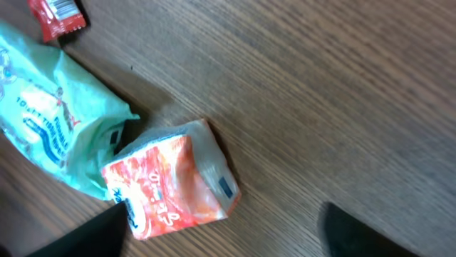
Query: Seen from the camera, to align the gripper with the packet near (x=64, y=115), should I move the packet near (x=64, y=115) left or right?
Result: right
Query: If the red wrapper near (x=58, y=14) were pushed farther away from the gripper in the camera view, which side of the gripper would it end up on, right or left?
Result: left
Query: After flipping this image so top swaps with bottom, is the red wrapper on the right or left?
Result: left
